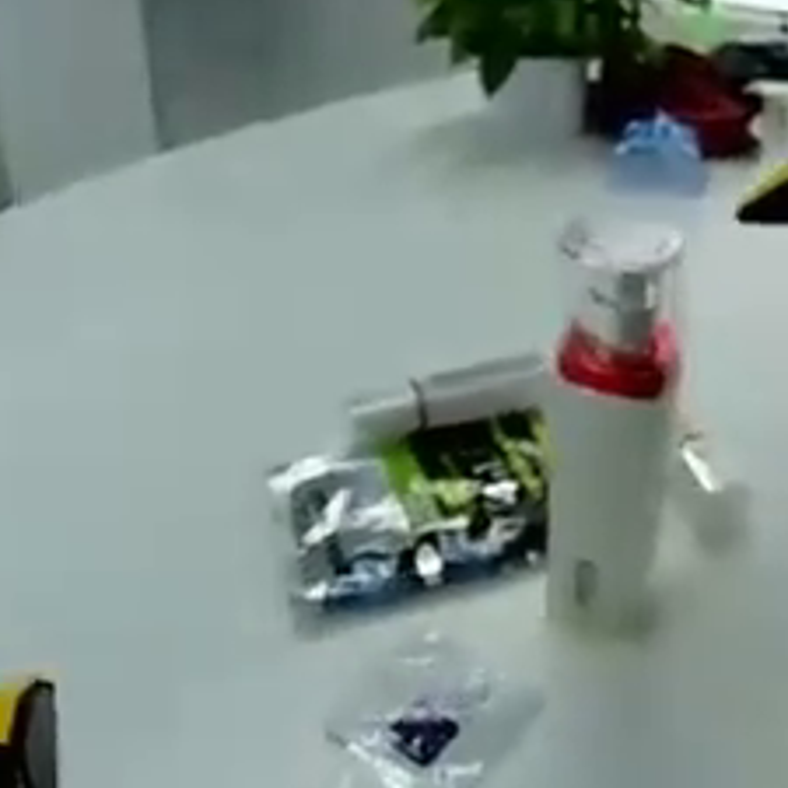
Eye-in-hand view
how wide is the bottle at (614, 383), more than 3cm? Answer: yes
